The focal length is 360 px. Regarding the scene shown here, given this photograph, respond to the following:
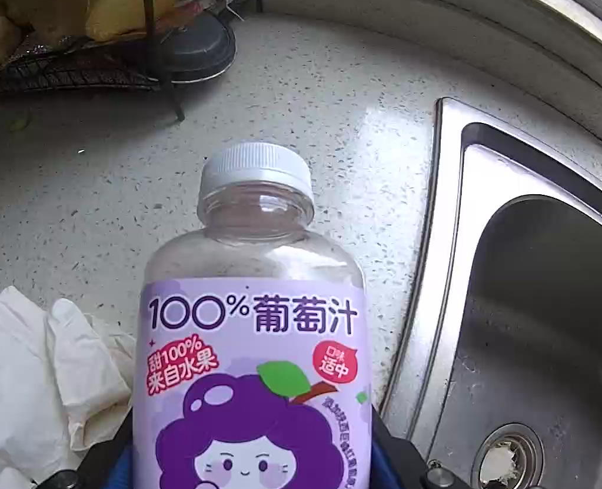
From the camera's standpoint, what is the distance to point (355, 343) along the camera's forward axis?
8.6 centimetres

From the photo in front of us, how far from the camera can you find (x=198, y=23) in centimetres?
18.5

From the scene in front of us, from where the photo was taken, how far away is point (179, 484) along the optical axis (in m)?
0.063

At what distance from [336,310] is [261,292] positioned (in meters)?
0.019

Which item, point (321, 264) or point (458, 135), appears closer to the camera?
point (321, 264)

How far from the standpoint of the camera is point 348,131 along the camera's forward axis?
187 millimetres

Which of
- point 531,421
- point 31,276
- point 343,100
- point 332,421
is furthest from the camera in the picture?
point 531,421

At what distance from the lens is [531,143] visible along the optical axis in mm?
191

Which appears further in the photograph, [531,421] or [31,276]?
[531,421]

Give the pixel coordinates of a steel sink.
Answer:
(574, 384)

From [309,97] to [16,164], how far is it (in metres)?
0.194

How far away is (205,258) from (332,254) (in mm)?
33

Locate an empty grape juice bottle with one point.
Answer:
(250, 384)

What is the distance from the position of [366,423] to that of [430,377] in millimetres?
68

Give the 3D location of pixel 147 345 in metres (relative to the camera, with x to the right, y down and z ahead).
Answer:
(-0.038, 0.024, 0.080)

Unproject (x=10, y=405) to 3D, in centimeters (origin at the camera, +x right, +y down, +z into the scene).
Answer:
(-10.7, 5.4, 8.9)

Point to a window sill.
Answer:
(486, 13)

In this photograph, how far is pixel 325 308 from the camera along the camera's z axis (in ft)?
0.276

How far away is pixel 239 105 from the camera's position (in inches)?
7.63

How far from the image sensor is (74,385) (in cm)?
10.5
